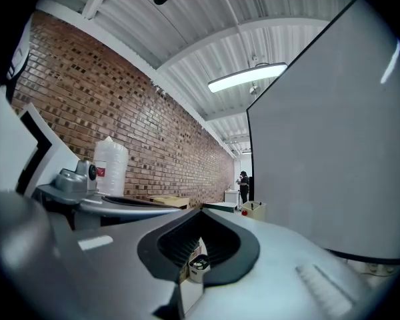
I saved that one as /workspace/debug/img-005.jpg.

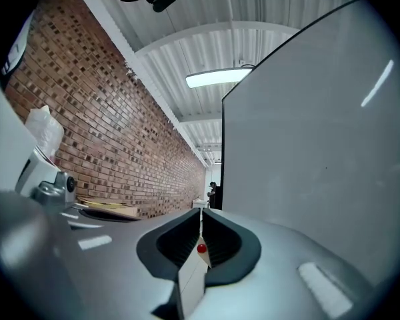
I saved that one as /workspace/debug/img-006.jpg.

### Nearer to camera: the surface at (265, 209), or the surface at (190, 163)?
surface at (265, 209)

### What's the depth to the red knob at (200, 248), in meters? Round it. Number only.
0.26

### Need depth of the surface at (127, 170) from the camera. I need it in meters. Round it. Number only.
1.11

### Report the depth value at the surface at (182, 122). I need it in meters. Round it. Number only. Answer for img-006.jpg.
2.53

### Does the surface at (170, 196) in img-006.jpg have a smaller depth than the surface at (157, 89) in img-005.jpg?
no

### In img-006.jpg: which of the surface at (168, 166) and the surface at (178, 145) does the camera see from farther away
surface at (178, 145)

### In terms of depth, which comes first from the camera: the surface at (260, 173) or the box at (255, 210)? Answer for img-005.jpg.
box at (255, 210)

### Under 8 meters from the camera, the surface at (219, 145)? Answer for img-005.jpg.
yes

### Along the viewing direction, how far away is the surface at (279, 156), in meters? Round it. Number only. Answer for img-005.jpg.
0.46

